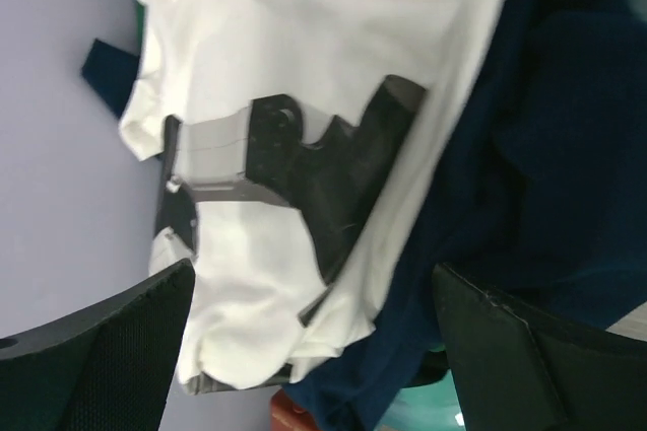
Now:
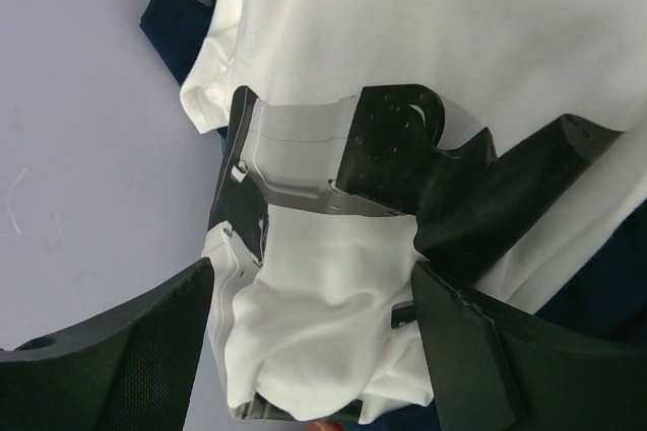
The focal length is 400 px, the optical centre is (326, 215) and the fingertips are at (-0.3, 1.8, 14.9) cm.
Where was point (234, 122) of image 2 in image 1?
[164, 143]
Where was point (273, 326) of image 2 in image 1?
[208, 309]
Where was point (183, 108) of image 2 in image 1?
[123, 140]
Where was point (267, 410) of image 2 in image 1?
[214, 384]
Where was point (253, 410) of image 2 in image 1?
[203, 385]
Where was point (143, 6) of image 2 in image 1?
[83, 59]
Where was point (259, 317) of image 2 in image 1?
[198, 304]
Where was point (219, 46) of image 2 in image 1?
[148, 86]
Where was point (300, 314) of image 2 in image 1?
[227, 298]
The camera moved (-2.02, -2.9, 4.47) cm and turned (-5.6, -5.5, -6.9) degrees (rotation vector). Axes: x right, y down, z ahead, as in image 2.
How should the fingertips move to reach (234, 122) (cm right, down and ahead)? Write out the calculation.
Match in image 1: (164, 143)
Lens distortion: small
Without the rotation = (164, 143) rotated by (5.6, 5.5, 6.9) degrees = (216, 88)
Parallax in y = 88 − 122 = -34 px
Pixels from centre = 88 − 215 = -127 px
Depth = (focal length × move down − pixels from centre × move ahead) / parallax = (400 × (-2.9) − (-127) × 4.47) / (-34) = (-1160 − (-567.69)) / (-34) = -592.31 / (-34) = 17.4 cm
Right of the camera = (x − centre x) × depth / focal length = (234 − 326) × 17.4 / 400 = -4.0 cm
Down from the camera = (y − centre y) × depth / focal length = (122 − 215) × 17.4 / 400 = -4.0 cm
Offset = (right, down, depth) − fingertips = (-4.0, -4.0, 17.4) − (-0.3, 1.8, 14.9) = (-3.7, -5.8, 2.5) cm
Between the fingers? no
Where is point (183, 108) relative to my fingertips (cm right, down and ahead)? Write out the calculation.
Match in image 1: (123, 140)
Lens distortion: small
Without the rotation = (123, 140) rotated by (5.6, 5.5, 6.9) degrees = (177, 81)
Parallax in y = 81 − 108 = -27 px
Pixels from centre = 81 − 215 = -134 px
Depth = (focal length × move down − pixels from centre × move ahead) / parallax = (400 × (-2.9) − (-134) × 4.47) / (-27) = (-1160 − (-598.98)) / (-27) = -561.02 / (-27) = 20.8 cm
Right of the camera = (x − centre x) × depth / focal length = (183 − 326) × 20.8 / 400 = -7.4 cm
Down from the camera = (y − centre y) × depth / focal length = (108 − 215) × 20.8 / 400 = -5.6 cm
Offset = (right, down, depth) − fingertips = (-7.4, -5.6, 20.8) − (-0.3, 1.8, 14.9) = (-7.1, -7.4, 5.9) cm
Between the fingers? no
